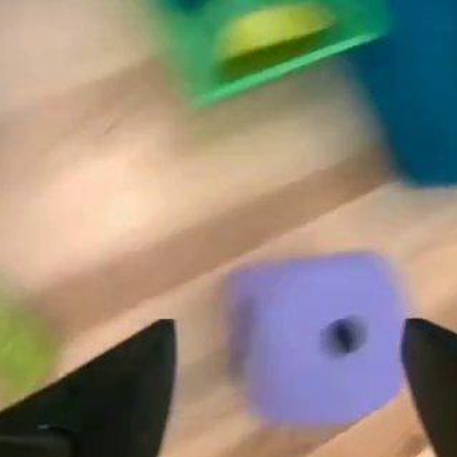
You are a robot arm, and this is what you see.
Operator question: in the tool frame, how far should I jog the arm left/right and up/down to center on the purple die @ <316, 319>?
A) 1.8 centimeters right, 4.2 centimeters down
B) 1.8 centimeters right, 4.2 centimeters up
A

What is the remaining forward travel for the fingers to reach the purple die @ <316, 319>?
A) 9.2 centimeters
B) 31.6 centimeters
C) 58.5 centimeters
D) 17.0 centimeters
A

